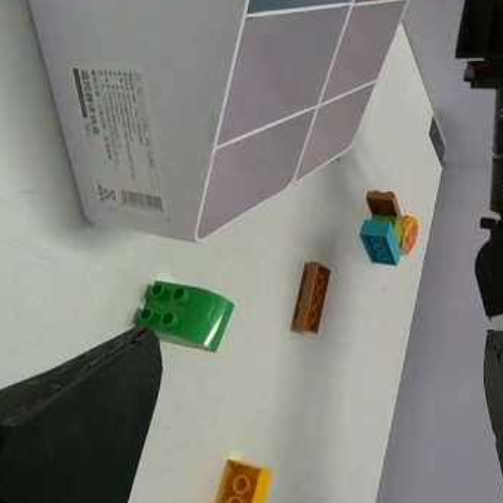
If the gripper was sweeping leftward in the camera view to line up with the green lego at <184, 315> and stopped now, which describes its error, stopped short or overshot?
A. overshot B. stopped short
B. stopped short
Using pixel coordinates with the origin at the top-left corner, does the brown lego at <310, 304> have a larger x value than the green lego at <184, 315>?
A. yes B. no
A. yes
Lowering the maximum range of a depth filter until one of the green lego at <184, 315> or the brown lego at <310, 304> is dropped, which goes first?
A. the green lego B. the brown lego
B. the brown lego
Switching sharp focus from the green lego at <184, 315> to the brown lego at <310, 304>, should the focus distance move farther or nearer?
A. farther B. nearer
A. farther
